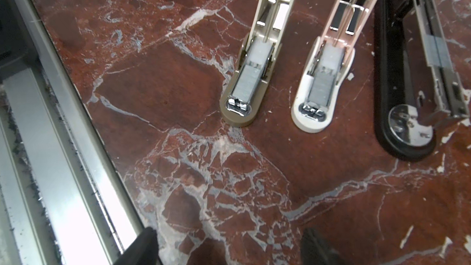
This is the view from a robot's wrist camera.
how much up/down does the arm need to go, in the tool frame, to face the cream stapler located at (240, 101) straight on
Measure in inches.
up 1 in

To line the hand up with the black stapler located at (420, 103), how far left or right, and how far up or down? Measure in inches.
right 5 in, then up 1 in

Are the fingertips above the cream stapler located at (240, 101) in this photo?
no

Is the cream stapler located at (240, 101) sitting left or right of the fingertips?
right

